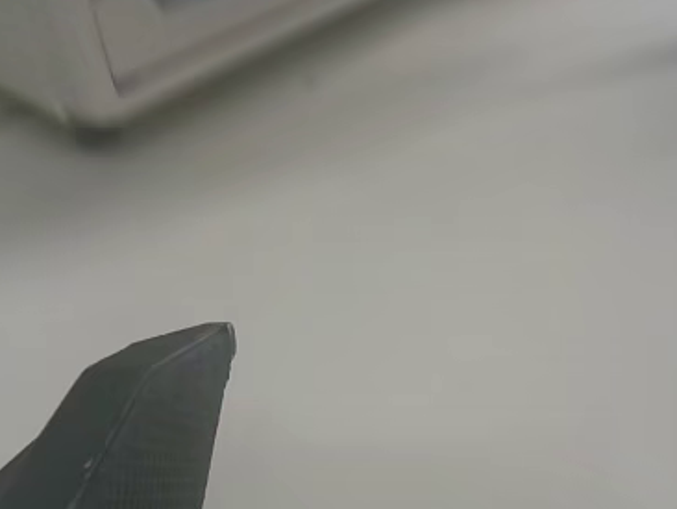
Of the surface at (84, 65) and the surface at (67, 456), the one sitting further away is the surface at (84, 65).
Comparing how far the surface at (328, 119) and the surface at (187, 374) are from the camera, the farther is the surface at (328, 119).
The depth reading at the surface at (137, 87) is 11.2 in.
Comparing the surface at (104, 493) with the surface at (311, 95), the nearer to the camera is the surface at (104, 493).
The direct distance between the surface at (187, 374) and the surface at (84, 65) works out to 8.3 in.
